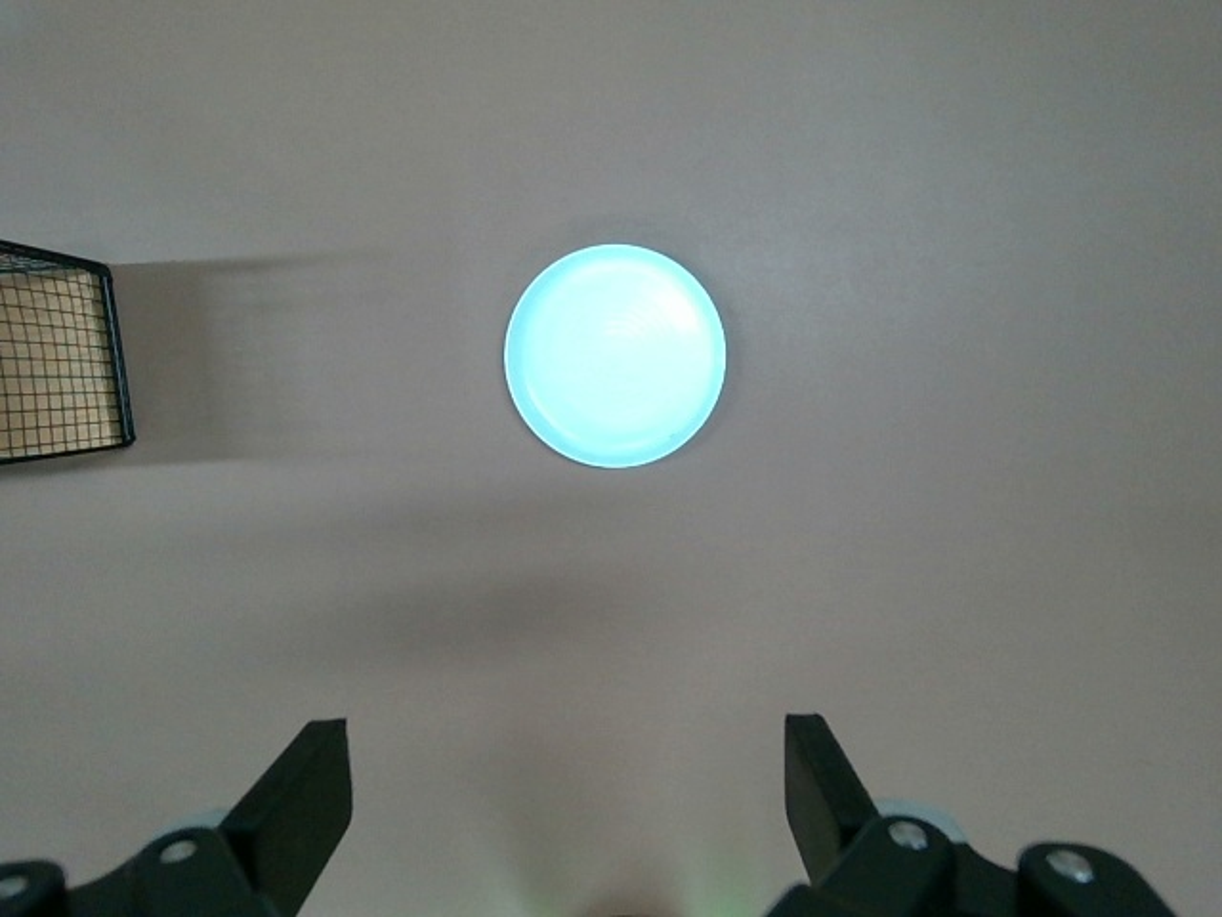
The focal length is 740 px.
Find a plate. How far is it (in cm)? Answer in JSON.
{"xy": [615, 358], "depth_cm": 62.6}
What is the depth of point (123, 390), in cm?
63.8
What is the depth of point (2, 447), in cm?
59.1
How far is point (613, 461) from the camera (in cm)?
63.0
